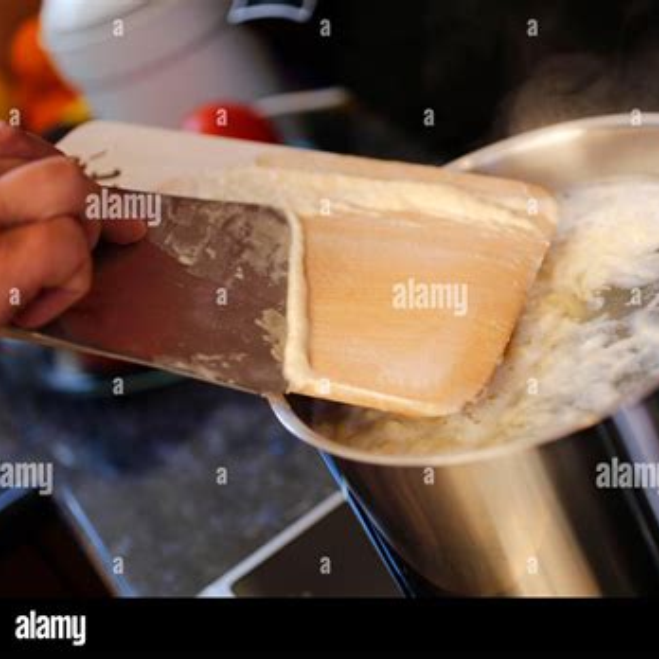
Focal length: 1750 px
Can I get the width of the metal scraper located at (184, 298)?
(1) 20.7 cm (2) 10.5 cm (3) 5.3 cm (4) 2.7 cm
(2) 10.5 cm
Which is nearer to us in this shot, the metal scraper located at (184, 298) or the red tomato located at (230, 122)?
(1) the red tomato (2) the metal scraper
(2) the metal scraper
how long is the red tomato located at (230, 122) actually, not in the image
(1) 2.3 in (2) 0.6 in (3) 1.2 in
(1) 2.3 in
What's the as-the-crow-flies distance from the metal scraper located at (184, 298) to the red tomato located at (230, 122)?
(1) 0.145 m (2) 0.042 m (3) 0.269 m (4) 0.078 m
(3) 0.269 m
